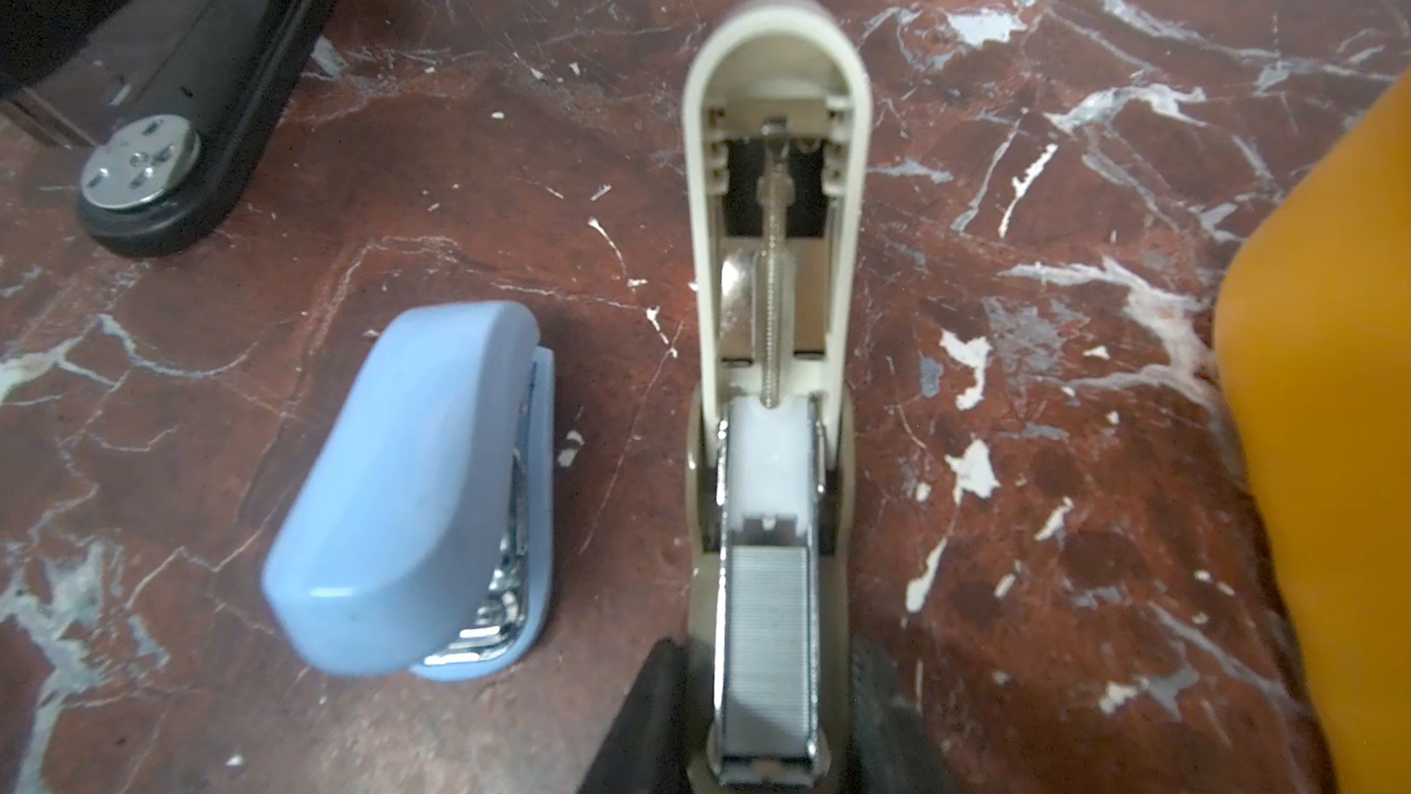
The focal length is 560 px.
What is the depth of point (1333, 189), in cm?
8.8
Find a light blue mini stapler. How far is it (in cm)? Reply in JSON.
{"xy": [407, 575], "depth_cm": 7.4}
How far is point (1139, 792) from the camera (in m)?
0.09
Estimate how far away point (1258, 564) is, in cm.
10.3
